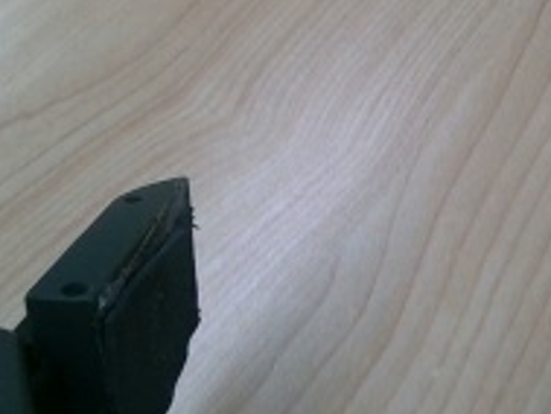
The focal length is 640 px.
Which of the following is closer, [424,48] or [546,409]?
[546,409]

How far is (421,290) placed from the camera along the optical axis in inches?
6.16

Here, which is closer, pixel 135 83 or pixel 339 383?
pixel 339 383

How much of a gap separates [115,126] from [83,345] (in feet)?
0.367

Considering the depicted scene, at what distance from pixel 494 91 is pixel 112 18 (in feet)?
0.380

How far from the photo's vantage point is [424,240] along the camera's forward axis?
163 mm

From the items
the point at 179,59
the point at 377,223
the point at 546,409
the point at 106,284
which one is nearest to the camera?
the point at 106,284

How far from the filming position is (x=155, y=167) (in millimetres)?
170

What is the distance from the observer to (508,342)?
0.151m

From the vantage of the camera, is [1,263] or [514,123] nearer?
[1,263]

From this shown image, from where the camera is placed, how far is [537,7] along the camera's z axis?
0.203 metres

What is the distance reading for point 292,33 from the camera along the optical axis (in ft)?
0.633

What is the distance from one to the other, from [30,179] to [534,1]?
0.165m

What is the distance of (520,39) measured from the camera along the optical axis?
0.196m

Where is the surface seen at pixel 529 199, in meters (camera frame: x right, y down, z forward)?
(0.070, -0.002, 0.169)

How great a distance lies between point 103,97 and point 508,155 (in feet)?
0.376

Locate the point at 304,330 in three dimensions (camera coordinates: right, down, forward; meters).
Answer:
(0.007, 0.030, 0.151)

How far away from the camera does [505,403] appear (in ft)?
0.473

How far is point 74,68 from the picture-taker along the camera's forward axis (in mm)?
184

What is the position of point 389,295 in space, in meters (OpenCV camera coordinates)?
(0.029, 0.022, 0.155)

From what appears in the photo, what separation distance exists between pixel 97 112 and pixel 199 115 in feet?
0.090

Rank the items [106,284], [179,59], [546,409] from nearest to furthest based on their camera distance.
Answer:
[106,284]
[546,409]
[179,59]
